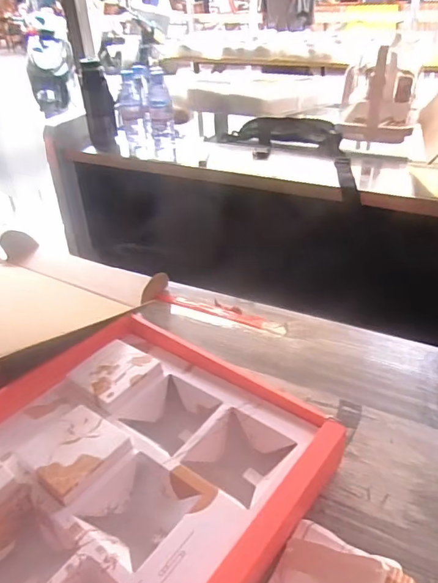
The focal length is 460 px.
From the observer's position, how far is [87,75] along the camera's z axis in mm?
1254

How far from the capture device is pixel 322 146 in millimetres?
1194

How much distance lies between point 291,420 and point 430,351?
0.890 ft

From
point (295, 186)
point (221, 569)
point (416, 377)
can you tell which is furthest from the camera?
point (295, 186)

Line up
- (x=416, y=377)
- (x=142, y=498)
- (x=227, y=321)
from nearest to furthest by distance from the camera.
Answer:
(x=142, y=498) < (x=416, y=377) < (x=227, y=321)

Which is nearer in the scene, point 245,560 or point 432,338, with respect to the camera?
point 245,560

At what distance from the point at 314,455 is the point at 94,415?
244 millimetres

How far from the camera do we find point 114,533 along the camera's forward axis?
1.495ft

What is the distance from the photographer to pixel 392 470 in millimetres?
504

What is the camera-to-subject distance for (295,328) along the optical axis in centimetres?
71.6

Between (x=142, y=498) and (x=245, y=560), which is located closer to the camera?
(x=245, y=560)

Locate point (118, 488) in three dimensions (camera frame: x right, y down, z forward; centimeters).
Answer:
(-10.2, 20.1, 46.9)

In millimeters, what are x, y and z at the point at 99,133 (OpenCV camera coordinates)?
(-345, -457, 1331)

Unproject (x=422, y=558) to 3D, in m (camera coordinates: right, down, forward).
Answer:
(0.189, 0.249, 0.428)

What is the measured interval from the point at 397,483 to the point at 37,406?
41.7cm

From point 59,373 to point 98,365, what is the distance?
0.212ft

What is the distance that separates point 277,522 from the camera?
0.397 meters

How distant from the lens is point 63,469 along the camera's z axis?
45.9 cm

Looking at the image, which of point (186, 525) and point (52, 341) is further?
point (52, 341)

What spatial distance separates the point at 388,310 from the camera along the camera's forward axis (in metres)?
1.195

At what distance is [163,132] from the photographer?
1.217 metres

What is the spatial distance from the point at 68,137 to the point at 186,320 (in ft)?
2.694

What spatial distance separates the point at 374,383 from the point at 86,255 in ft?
3.736
